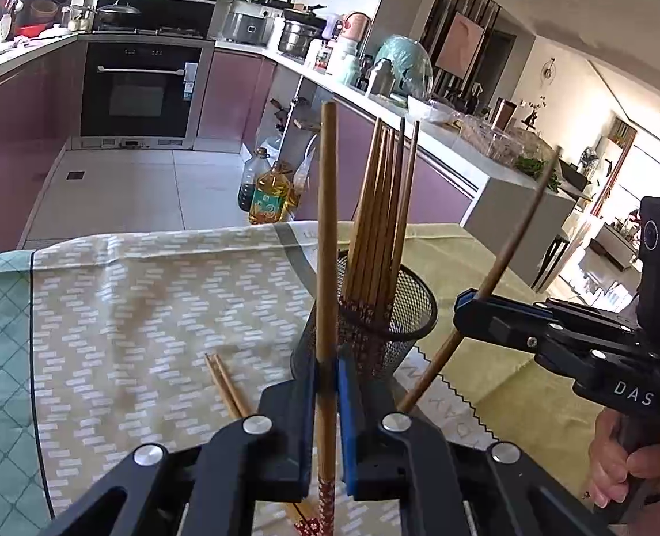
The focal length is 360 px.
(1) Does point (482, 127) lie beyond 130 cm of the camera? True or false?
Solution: False.
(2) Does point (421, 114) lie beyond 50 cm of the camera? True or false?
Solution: True.
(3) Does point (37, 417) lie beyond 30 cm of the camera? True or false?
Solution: False.
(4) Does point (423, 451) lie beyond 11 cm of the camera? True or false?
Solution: False.
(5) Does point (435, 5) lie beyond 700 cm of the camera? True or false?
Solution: False.
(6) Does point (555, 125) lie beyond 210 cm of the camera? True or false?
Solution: True.
